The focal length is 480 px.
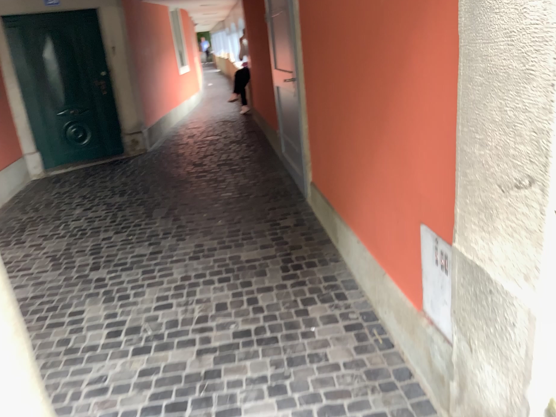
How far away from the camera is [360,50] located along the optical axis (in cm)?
215

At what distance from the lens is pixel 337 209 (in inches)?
117

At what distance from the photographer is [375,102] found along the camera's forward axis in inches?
81.1

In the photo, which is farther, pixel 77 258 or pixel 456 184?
pixel 77 258

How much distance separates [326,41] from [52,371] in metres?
2.23

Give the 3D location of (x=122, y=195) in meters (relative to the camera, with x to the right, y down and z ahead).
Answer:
(-1.60, -0.13, 4.89)

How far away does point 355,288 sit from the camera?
2.77 m

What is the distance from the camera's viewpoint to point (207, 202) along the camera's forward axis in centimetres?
441

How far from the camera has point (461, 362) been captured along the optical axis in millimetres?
1536

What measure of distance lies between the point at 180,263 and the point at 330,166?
48.6 inches

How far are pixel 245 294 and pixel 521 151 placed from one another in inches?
79.1

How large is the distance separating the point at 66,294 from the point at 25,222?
68.7 inches

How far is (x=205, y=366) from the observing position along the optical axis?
2.27 metres

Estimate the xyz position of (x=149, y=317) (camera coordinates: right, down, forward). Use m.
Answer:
(-0.73, 0.62, 2.71)

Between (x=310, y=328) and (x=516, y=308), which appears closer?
(x=516, y=308)

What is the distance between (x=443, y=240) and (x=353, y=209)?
104 cm

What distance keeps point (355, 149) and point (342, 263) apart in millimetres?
872

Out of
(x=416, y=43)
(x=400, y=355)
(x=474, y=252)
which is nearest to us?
(x=474, y=252)

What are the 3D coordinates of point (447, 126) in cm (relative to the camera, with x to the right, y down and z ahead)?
(52, -25, 147)

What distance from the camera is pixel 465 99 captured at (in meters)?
1.27

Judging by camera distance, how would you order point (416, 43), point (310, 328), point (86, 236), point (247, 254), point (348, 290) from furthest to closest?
point (86, 236), point (247, 254), point (348, 290), point (310, 328), point (416, 43)

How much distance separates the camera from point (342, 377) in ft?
6.92

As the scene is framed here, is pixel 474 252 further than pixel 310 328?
No
